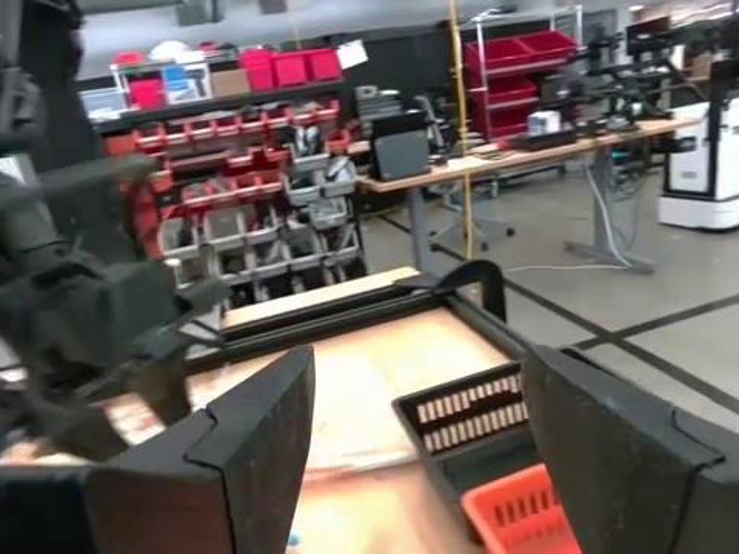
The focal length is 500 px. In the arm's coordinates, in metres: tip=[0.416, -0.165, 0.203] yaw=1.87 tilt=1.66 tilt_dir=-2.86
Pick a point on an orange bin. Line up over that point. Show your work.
Orange bin: pixel (511, 507)
Where the gripper would land: below the picture
Error right in the picture: about 0.045 m
Error up in the picture: about 0.125 m
Picture right, in the arm's axes = (cos(yaw), sin(yaw)) = (cos(1.87), sin(1.87)) = (-0.295, 0.956)
Picture up, in the arm's axes = (-sin(yaw), cos(yaw)) = (-0.956, -0.295)
Move = error right * picture right + error up * picture up = 0.045 * (-0.295, 0.956) + 0.125 * (-0.956, -0.295) = (-0.133, 0.006) m
Goal = tip + move = (0.416, -0.165) + (-0.133, 0.006) = (0.283, -0.159) m
Length of the move = sqrt((-0.133)^2 + 0.006^2) = 0.133 m
Lined up before moving (within 0.02 m)? 0.133 >= 0.02, so no
